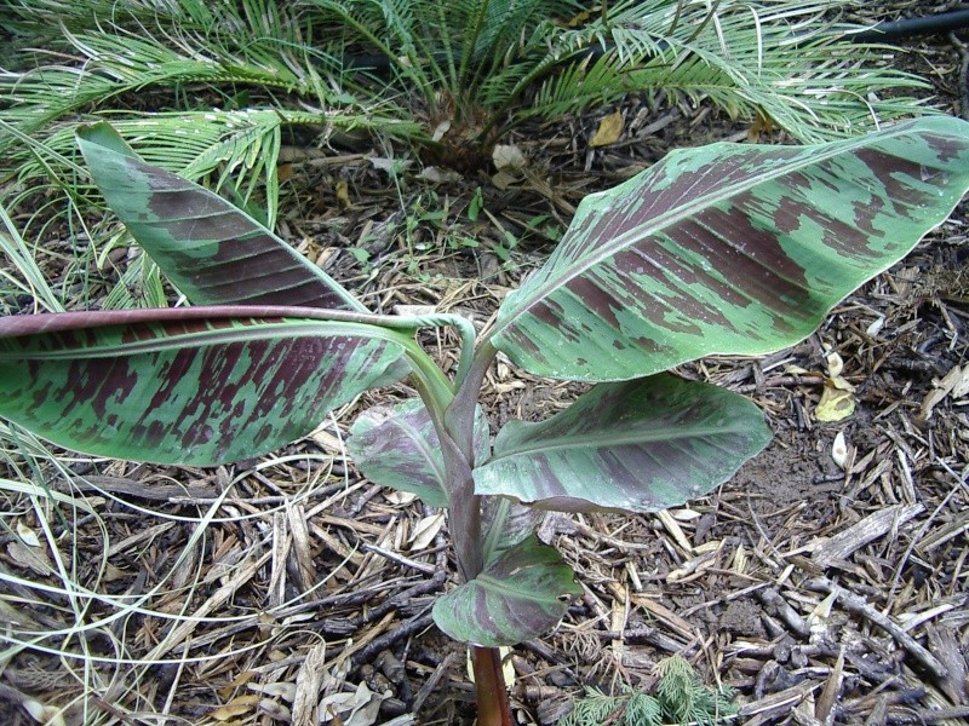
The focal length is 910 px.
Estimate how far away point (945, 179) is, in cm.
45.7
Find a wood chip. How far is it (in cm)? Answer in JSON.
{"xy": [864, 533], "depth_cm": 72.2}
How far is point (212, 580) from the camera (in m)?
0.693
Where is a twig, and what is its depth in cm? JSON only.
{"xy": [879, 622], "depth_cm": 66.7}
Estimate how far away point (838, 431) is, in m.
0.792
